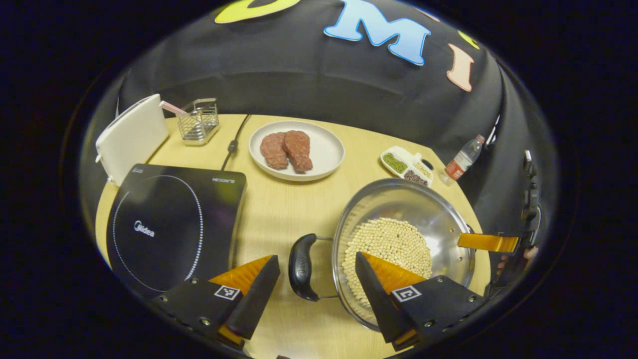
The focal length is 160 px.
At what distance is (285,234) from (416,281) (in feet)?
0.630

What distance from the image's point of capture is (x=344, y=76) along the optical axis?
0.403 meters

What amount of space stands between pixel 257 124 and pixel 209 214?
372 millimetres

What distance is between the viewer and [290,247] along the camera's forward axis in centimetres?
21.4

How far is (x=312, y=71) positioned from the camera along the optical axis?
14.97 inches

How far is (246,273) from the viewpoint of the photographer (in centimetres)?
10.4

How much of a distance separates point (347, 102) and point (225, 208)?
52.2 cm

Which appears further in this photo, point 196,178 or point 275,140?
point 275,140

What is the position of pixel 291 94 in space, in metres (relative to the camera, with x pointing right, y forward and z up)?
(-0.089, 0.443, 0.333)

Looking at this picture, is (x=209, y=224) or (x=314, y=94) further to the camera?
(x=314, y=94)

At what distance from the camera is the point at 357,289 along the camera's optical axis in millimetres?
164

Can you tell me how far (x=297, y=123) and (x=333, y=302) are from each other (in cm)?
46.9

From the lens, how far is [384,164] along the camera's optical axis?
0.399m

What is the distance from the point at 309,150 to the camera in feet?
1.169

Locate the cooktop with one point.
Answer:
(172, 224)

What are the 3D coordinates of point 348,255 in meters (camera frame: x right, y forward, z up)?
(0.043, 0.206, -0.118)

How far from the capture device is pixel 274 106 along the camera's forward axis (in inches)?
18.53
